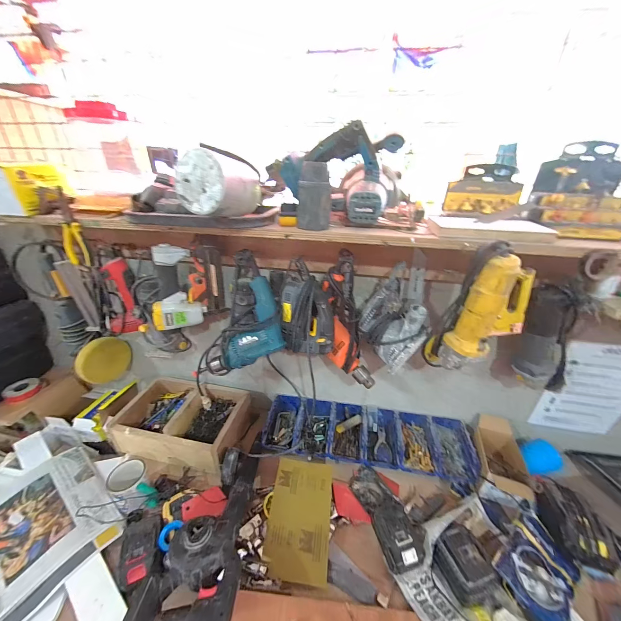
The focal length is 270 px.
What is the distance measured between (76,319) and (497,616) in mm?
1229

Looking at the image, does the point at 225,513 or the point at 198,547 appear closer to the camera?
the point at 198,547

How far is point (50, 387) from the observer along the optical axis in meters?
0.88

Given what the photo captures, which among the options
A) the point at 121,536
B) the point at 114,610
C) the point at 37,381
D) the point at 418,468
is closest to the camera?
the point at 114,610

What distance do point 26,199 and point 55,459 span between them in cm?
66.6

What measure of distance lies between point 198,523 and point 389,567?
0.40 m

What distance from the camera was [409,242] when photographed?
1.679 ft

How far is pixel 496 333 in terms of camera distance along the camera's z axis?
2.038 feet

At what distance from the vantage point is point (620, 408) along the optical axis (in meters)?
0.72

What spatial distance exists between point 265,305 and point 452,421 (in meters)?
0.67

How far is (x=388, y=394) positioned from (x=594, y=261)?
55.2cm

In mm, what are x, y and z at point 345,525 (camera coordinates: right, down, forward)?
(82, 500, 622)

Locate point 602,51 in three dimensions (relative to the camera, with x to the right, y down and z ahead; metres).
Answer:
(0.681, -0.603, 0.624)

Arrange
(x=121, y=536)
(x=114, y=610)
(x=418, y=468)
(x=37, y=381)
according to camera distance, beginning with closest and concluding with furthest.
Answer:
(x=114, y=610)
(x=121, y=536)
(x=418, y=468)
(x=37, y=381)

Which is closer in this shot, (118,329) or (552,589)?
(552,589)

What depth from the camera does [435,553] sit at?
1.832 ft

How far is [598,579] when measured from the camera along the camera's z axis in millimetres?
561

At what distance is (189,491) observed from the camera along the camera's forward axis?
0.64m

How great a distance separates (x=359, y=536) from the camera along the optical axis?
0.61 metres

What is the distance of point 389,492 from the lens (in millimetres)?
695

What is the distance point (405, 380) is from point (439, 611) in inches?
18.15

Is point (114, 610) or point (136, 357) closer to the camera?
point (114, 610)

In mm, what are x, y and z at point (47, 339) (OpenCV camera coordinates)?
(-923, 100, 937)
